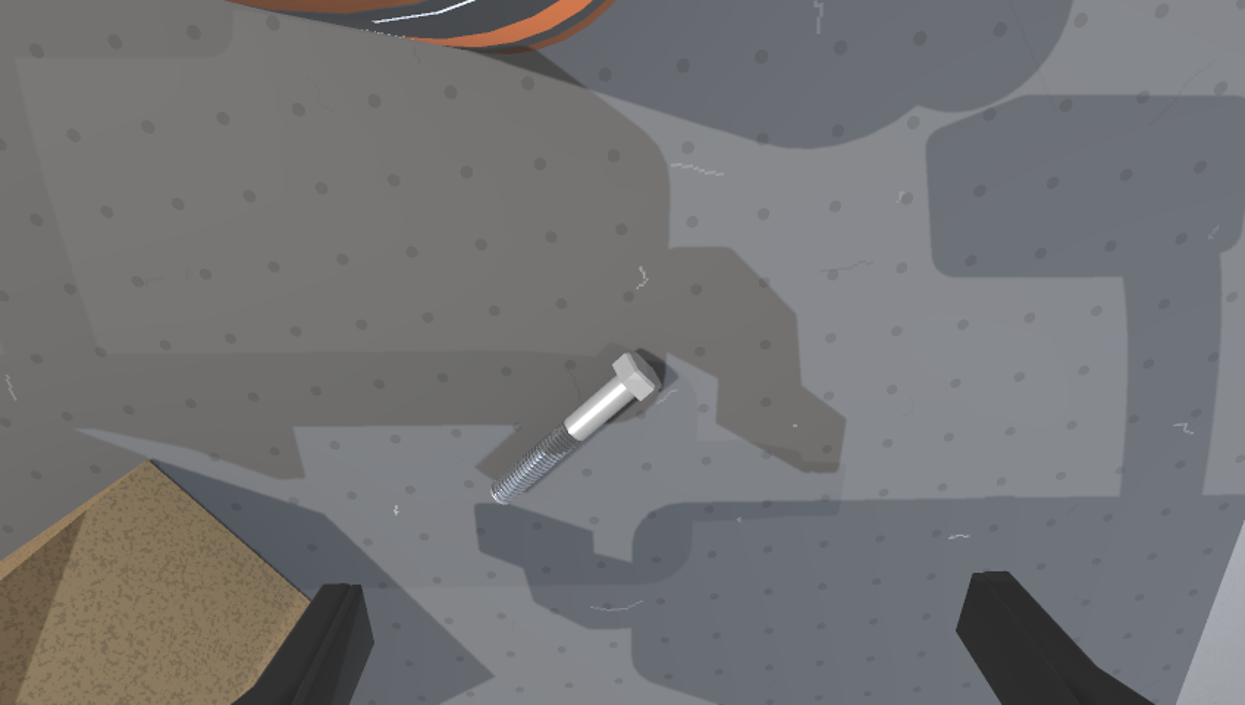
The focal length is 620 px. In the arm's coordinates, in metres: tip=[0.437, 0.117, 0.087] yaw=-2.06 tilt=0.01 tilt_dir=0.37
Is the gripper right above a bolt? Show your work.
Bolt: pixel (579, 425)
Going straight down, the gripper lands at: (656, 496)
Offset right in the image: about -0.017 m
Offset up in the image: about 0.023 m
Image right, in the arm's axes = (cos(yaw), sin(yaw)) = (cos(-2.06), sin(-2.06)) = (-0.470, -0.883)
Image up, in the arm's axes = (-sin(yaw), cos(yaw)) = (0.883, -0.470)
Move = offset right * image right + offset up * image up = -0.017 * (-0.470, -0.883) + 0.023 * (0.883, -0.470) = (0.028, 0.004) m
New position = tip + move = (0.437, 0.117) + (0.028, 0.004) = (0.465, 0.121) m
Length of the move = sqrt(0.028^2 + 0.004^2) = 0.028 m
Lined up (within 0.02 m)? 0.028 >= 0.02, so no
